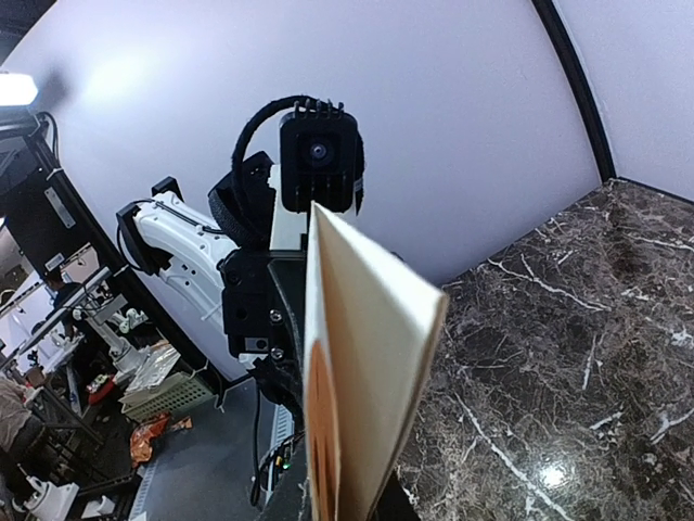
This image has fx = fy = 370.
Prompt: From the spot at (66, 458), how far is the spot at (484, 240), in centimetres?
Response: It comes to 302.6 cm.

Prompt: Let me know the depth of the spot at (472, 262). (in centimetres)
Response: It's 72.7 cm away.

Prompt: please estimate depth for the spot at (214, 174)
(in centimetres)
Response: Depth: 63.7 cm.

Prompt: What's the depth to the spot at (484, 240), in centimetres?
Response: About 71.3 cm from the camera.

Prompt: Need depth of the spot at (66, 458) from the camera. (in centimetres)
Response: Looks like 198.0 cm.

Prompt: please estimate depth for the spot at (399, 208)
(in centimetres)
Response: The spot at (399, 208) sits about 68.1 cm away.

